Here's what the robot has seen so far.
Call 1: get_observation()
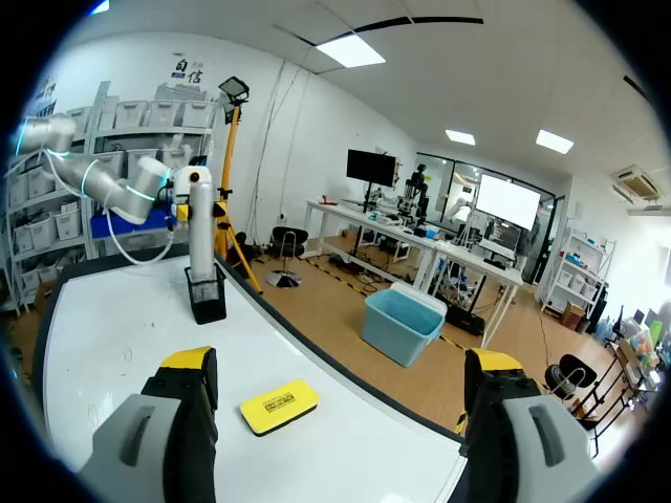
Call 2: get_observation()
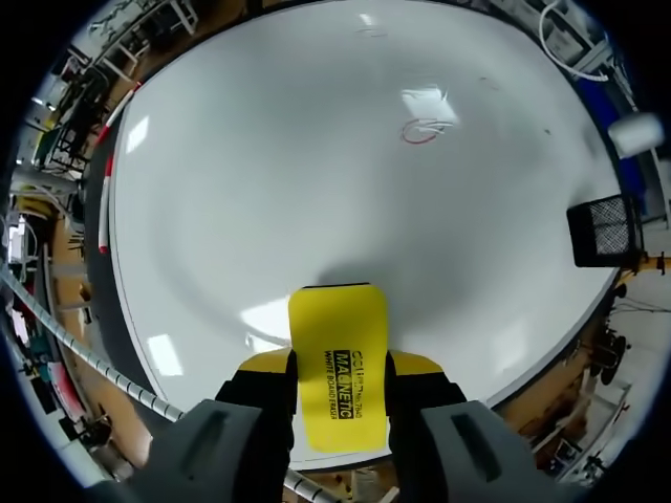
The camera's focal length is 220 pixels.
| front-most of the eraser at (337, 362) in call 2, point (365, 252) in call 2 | The eraser at (337, 362) in call 2. |
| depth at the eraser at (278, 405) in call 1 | 0.24 metres. |
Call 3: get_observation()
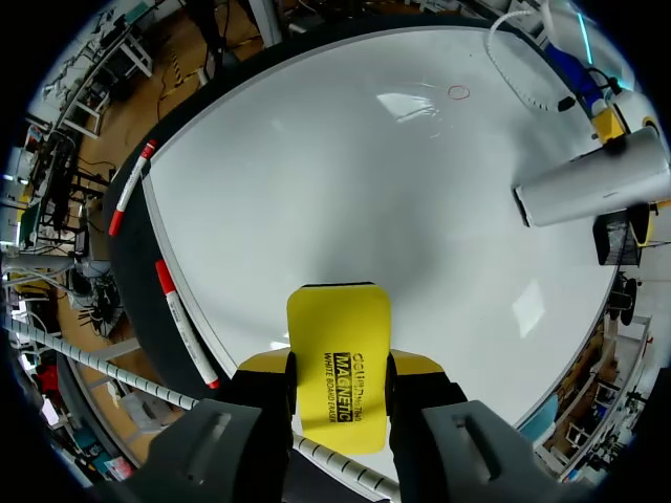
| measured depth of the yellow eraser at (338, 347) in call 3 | 0.10 metres. |
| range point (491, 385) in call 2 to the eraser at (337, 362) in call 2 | 0.17 metres. |
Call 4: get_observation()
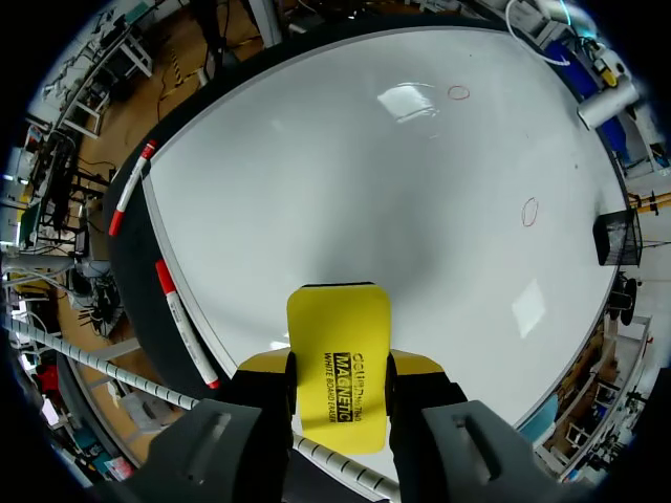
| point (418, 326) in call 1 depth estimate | 1.56 metres. |
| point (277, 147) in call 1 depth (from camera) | 2.55 metres. |
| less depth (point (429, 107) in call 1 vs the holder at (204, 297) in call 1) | The holder at (204, 297) in call 1. |
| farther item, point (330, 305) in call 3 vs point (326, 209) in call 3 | Point (326, 209) in call 3. |
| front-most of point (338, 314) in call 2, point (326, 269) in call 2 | Point (338, 314) in call 2. |
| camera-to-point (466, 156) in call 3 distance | 0.18 metres. |
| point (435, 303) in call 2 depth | 0.15 metres. |
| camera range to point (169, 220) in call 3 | 0.18 metres. |
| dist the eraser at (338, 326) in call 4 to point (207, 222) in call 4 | 0.17 metres. |
